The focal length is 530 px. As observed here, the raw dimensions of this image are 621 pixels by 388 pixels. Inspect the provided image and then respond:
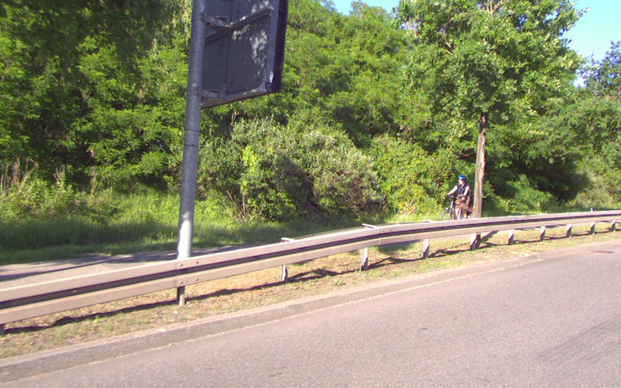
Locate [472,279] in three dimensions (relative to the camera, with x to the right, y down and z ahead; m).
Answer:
(2.67, 1.37, 9.11)

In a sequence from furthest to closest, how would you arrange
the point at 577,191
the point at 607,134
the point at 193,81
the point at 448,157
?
the point at 577,191 > the point at 448,157 > the point at 607,134 > the point at 193,81

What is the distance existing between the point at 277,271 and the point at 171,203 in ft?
27.7

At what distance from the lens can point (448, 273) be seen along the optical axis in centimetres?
930

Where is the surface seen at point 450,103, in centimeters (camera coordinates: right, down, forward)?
(339, -214, 1328)

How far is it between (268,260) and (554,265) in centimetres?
684

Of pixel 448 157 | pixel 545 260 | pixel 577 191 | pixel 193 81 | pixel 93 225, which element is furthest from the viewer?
pixel 577 191

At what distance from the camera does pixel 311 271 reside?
329 inches

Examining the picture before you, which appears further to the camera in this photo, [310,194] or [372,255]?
[310,194]

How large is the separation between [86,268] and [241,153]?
27.9ft

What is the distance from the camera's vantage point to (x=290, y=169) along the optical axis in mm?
15923

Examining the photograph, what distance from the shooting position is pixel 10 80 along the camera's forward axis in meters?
12.4

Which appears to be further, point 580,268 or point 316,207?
point 316,207

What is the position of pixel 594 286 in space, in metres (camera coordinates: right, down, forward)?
(4.41, 1.39, 8.75)

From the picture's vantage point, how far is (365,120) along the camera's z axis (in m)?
25.9

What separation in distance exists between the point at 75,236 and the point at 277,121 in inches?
387

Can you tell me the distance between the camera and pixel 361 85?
79.8ft

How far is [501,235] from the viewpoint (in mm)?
15477

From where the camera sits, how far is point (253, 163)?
15.6 metres

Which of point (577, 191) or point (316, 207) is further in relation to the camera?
point (577, 191)

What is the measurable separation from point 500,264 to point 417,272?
2700 mm

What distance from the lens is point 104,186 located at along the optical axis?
1534cm

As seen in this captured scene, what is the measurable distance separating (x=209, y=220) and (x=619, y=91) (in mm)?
17257
